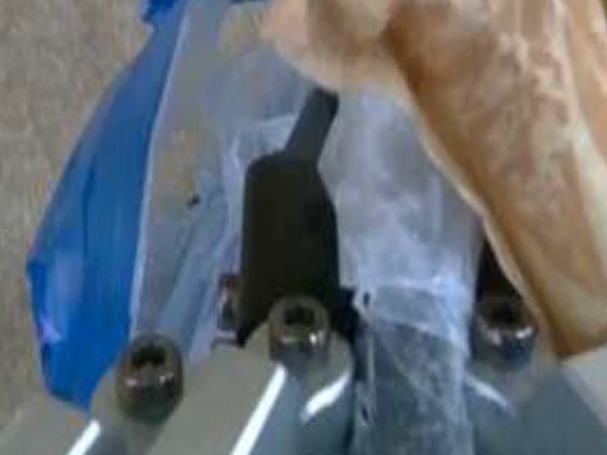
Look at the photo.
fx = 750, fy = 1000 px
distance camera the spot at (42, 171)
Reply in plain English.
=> Its depth is about 16.5 inches.
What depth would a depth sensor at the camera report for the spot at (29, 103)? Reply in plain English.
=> About 16.6 inches.
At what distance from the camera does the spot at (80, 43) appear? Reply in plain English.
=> Depth: 17.5 inches.
